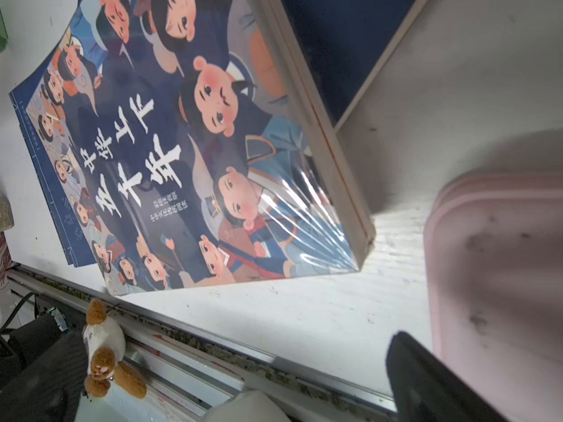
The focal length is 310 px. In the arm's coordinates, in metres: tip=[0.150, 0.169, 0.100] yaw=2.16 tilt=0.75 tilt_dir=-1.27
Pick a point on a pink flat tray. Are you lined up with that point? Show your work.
Pink flat tray: at (557, 282)
Going straight down, the gripper lands at: (313, 272)
Error right in the picture ≈ 0.071 m
Error up in the picture ≈ 0.021 m (measured in the arm's xy plane; from this camera angle, the point appears below the landing spot)
Picture right, in the arm's axes = (cos(yaw), sin(yaw)) = (cos(2.16), sin(2.16)) = (-0.556, 0.831)
Picture up, in the arm's axes = (-sin(yaw), cos(yaw)) = (-0.831, -0.556)
Move = error right * picture right + error up * picture up = 0.071 * (-0.556, 0.831) + 0.021 * (-0.831, -0.556) = (-0.057, 0.047) m
Target = tip + move = (0.150, 0.169) + (-0.057, 0.047) = (0.093, 0.216) m
Length of the move = sqrt((-0.057)^2 + 0.047^2) = 0.074 m
Lined up (within 0.02 m)? 0.074 >= 0.02, so no
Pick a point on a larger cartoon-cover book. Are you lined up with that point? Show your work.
Larger cartoon-cover book: at (195, 141)
Going straight down, the gripper lands at: (313, 272)
Error right in the picture ≈ -0.063 m
Error up in the picture ≈ 0.047 m
Picture right, in the arm's axes = (cos(yaw), sin(yaw)) = (cos(2.16), sin(2.16)) = (-0.556, 0.831)
Picture up, in the arm's axes = (-sin(yaw), cos(yaw)) = (-0.831, -0.556)
Move = error right * picture right + error up * picture up = -0.063 * (-0.556, 0.831) + 0.047 * (-0.831, -0.556) = (-0.004, -0.078) m
Target = tip + move = (0.150, 0.169) + (-0.004, -0.078) = (0.146, 0.091) m
Length of the move = sqrt((-0.004)^2 + (-0.078)^2) = 0.078 m
Lined up (within 0.02 m)? 0.078 >= 0.02, so no
